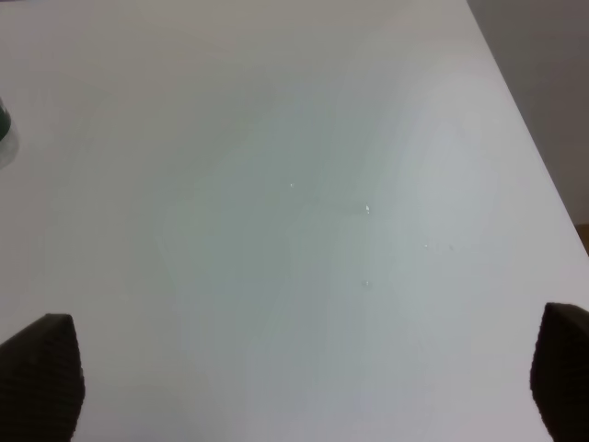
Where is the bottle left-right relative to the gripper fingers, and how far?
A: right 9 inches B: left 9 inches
B
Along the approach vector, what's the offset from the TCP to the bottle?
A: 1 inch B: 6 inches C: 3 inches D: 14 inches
D
